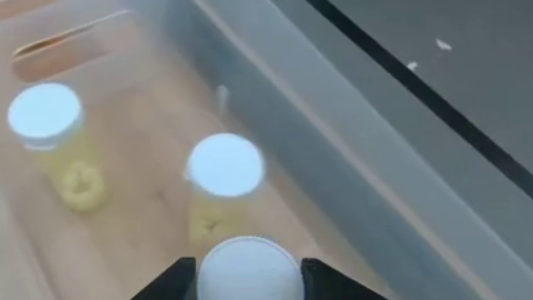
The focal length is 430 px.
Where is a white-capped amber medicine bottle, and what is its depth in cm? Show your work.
Location: (45, 111)
Opposite edges: (38, 165), (85, 131)
Span in the image = √((85 − 38)² + (165 − 131)²) = 58 px
True span ≈ 2.4 cm
Depth = focal length × true span ÷ span in the image = 430 × 2.4 ÷ 58 = 17.8 cm
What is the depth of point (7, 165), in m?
0.228
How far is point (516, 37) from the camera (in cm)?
141.2
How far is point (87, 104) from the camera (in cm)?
24.8
